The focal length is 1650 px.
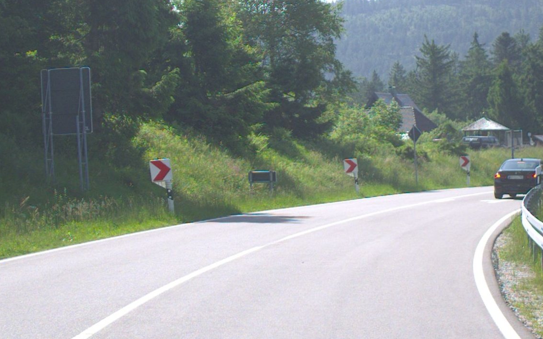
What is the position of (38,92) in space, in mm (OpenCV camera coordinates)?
(-6387, -2098, 44961)

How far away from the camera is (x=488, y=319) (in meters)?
16.0

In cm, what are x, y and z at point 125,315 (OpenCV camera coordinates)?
(-140, 139, 1573)

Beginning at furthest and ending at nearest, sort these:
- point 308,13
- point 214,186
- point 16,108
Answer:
point 308,13 > point 214,186 > point 16,108

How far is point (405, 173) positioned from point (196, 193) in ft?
98.3

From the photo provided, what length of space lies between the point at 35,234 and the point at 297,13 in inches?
2004

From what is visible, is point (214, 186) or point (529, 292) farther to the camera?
point (214, 186)

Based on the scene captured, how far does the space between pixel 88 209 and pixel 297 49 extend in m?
41.5

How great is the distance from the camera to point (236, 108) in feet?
200

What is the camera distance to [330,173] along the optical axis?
65.8m

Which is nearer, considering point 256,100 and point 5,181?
point 5,181

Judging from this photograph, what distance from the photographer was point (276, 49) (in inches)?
3084

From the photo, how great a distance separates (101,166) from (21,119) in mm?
2528

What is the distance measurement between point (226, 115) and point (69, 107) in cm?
2083

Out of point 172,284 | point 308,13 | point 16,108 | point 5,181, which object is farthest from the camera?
point 308,13

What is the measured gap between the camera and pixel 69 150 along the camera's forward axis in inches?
1757

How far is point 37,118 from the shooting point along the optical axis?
4423 centimetres

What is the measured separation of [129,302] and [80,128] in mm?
23603

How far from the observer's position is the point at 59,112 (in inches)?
1576

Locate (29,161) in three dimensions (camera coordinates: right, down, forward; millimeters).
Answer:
(-5981, -195, 40544)

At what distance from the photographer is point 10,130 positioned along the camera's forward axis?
149 feet

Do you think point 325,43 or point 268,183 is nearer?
point 268,183

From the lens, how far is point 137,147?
1825 inches
